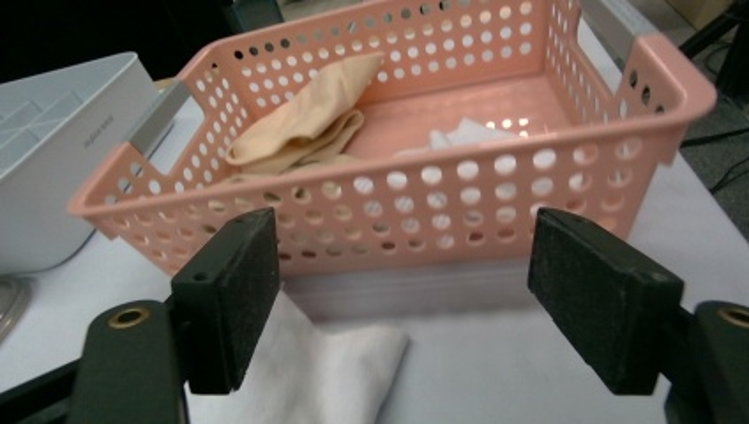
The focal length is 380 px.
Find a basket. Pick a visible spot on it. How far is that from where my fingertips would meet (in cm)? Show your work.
Where the fingertips would meet: at (403, 241), depth ≈ 11.2 cm
Basket: at (488, 64), depth ≈ 32.2 cm
Forward = object depth - fingertip depth = 32.2 - 11.2 = 21.0 cm
Right of the fingertips ≈ 8.9 cm
Down from the fingertips ≈ -13.3 cm
Total distance = √(forward² + right² + down²) = √(21.0² + 8.9² + (-13.3)²) = 26.4 cm
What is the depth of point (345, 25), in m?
0.312
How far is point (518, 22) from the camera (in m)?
0.298
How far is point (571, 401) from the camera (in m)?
0.153
